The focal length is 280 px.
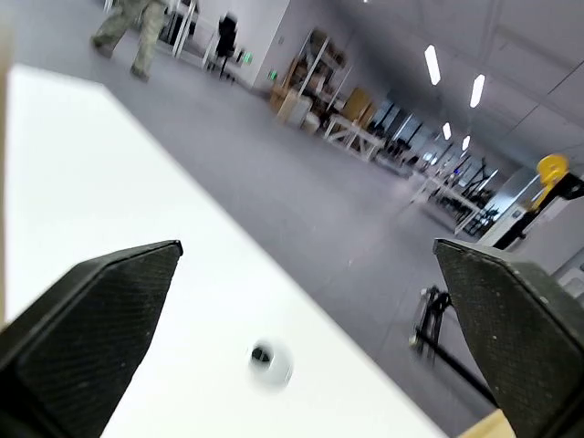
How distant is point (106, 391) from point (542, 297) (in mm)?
99

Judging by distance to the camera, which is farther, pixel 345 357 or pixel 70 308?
pixel 345 357

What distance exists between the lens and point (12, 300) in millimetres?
229

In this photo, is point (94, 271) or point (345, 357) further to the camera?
point (345, 357)

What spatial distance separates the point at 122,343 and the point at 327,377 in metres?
0.31

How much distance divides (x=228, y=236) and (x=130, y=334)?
0.38 meters

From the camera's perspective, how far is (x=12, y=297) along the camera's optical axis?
0.754 ft

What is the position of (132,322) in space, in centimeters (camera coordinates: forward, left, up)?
(7.4, 4.5, -2.4)

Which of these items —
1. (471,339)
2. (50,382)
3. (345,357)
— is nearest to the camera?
(50,382)

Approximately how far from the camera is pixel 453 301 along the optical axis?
89mm

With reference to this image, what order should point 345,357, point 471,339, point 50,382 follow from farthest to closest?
1. point 345,357
2. point 471,339
3. point 50,382

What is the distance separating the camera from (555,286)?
2.33 inches

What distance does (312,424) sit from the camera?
28.0 centimetres

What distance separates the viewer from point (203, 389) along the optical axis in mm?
253

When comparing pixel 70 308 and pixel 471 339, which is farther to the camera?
pixel 471 339

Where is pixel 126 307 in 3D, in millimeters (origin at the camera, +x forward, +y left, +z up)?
(71, 45, -19)

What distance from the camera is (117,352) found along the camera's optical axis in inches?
2.72

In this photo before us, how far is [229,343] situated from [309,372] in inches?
4.05

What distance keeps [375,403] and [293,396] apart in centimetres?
11.6

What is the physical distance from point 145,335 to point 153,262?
0.071ft

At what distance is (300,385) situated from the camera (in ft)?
1.01

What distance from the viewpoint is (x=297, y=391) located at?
300 millimetres

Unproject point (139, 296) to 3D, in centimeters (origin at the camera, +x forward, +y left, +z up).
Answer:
(7.6, 4.5, -1.7)
